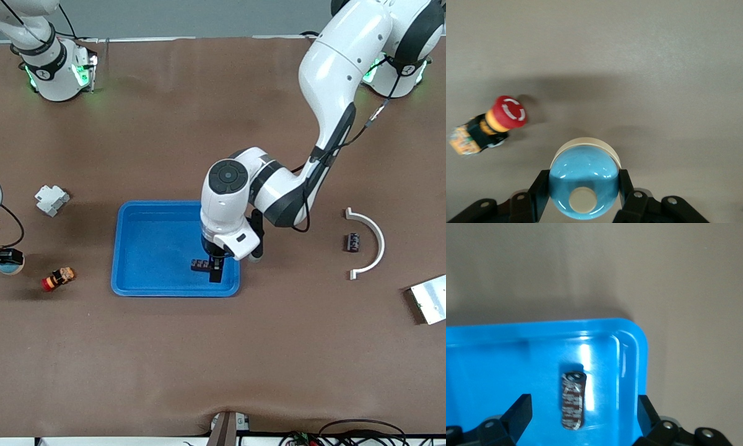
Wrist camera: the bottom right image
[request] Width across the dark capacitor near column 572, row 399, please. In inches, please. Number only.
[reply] 0.9
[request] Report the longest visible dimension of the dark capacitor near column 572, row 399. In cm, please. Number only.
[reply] 6.5
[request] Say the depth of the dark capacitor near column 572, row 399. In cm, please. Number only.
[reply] 19.5
